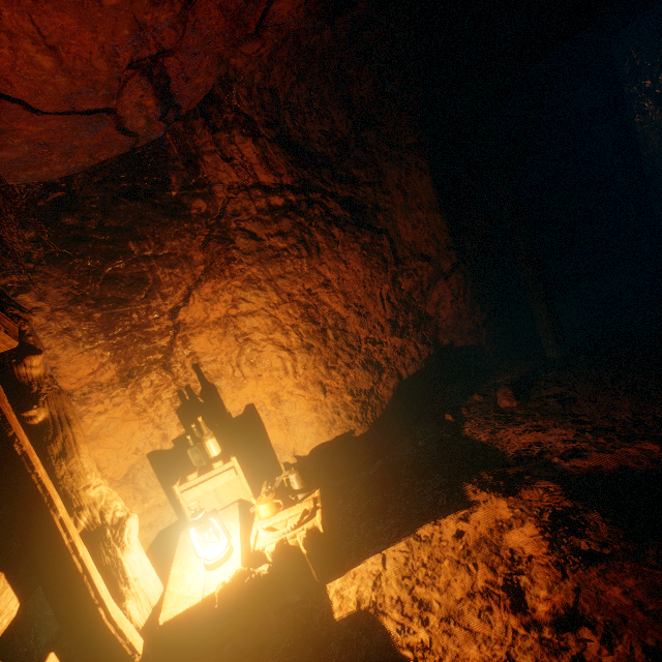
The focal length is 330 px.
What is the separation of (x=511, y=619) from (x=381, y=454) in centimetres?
229

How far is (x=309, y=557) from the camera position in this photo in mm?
2682

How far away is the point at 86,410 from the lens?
144 inches

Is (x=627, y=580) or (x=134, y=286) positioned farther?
(x=134, y=286)

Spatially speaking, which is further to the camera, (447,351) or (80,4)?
(447,351)

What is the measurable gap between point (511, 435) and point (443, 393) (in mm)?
1550

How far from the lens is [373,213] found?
180 inches

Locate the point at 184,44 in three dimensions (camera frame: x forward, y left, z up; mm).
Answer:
(2740, 1212, 2368)

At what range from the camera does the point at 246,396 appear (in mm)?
4277

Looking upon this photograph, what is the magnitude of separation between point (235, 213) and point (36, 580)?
360cm

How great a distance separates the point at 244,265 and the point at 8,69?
2322 millimetres

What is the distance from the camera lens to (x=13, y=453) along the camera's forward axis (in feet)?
6.18

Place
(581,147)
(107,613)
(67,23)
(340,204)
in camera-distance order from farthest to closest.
(581,147) → (340,204) → (67,23) → (107,613)

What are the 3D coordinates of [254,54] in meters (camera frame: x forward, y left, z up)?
(3.09, 0.71, 2.58)

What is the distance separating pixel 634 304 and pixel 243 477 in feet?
22.0

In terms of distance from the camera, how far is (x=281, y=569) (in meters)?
2.68

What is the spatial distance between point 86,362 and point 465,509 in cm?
414

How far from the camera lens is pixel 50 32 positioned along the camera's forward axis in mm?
2145

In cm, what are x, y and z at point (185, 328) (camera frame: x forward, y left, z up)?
(411, 180, 3)

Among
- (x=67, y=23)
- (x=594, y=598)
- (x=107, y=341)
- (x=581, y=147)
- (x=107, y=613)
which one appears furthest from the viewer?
(x=581, y=147)

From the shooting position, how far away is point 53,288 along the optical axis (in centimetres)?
359

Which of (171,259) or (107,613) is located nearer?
(107,613)

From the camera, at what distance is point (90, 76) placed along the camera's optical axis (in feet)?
8.45
